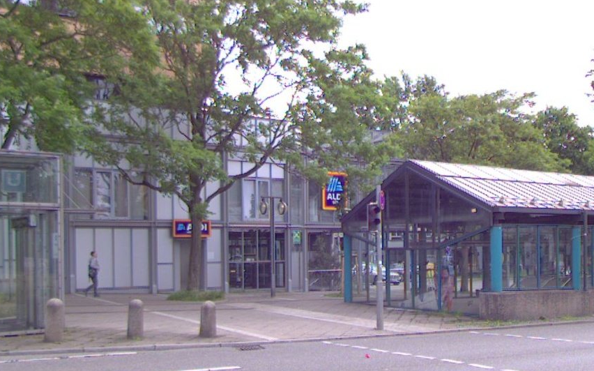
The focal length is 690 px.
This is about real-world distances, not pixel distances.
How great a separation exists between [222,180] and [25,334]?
13978 mm

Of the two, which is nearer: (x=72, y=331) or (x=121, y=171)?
(x=72, y=331)

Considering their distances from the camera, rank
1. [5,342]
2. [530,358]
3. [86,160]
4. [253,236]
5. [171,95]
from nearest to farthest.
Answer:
[530,358] < [5,342] < [171,95] < [86,160] < [253,236]

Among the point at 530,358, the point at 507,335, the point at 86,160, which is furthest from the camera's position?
the point at 86,160

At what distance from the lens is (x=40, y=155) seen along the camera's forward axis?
15.1 meters

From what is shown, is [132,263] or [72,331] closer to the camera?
[72,331]

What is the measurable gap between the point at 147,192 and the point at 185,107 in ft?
19.5

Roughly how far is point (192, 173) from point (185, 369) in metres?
17.0

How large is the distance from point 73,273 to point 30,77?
13595mm

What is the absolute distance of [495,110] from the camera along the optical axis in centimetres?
3135

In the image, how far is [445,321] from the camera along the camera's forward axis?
1646 centimetres

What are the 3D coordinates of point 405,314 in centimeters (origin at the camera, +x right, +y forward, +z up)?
(296, 1834, -336)

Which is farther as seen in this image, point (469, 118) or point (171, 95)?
point (469, 118)

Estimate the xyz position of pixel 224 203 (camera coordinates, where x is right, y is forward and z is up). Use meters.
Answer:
(-3.26, 31.95, -0.85)

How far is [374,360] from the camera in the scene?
996cm

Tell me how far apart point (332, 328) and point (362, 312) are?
12.7 ft

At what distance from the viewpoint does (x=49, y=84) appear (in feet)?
55.4

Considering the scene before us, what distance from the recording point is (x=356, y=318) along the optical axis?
17440 millimetres

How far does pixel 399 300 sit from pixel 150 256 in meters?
12.6

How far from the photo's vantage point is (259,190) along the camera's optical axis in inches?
1311

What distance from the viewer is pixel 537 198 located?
19771 millimetres

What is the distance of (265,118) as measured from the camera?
33.5m

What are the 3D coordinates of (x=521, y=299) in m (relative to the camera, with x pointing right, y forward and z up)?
(6.24, 18.39, -3.03)
